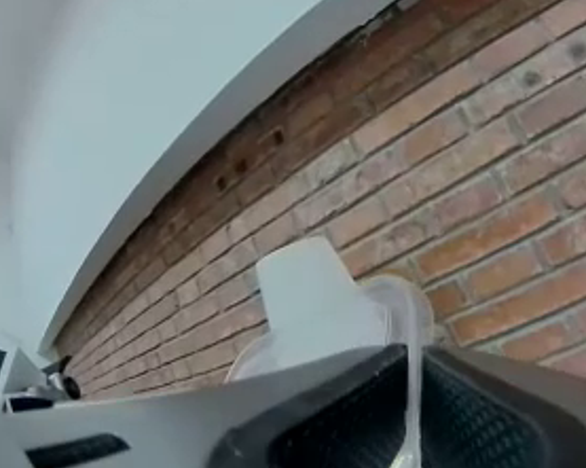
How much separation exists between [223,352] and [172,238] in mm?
337

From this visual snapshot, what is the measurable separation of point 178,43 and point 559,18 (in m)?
0.74

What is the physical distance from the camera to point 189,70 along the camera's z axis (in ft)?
2.04

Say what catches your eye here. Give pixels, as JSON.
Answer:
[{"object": "container", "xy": [388, 306]}]

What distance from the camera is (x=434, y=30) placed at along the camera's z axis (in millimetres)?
427

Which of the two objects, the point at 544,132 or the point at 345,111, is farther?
the point at 345,111

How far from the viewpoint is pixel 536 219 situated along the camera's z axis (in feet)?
1.16

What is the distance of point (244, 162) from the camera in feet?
2.38

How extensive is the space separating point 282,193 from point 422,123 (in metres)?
0.31

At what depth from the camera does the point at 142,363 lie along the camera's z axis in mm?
1166

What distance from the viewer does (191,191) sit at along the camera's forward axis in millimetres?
864

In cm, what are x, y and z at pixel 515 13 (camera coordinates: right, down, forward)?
(31.6, -34.3, 33.7)

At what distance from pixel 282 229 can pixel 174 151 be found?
27.9cm

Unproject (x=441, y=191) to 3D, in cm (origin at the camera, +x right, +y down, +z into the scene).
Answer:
(22.1, -6.3, 44.5)

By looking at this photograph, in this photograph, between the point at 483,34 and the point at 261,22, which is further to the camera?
the point at 261,22

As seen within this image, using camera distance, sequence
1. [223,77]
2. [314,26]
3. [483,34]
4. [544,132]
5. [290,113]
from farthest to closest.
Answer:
[290,113] → [223,77] → [314,26] → [483,34] → [544,132]

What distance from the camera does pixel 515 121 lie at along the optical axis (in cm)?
36.1

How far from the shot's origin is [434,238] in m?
0.46
